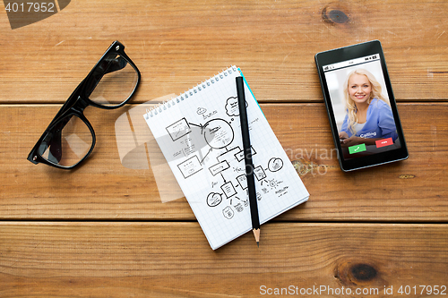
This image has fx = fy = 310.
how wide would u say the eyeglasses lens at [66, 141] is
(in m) Around 0.047m, I'd say.
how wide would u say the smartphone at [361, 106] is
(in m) Around 0.072m, I'd say.
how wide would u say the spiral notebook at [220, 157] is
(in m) Around 0.112m, I'd say.
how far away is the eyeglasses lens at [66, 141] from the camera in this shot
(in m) Close to 0.338m.
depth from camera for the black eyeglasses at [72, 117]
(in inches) Looks like 13.3in.
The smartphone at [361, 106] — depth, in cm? About 32.6cm.
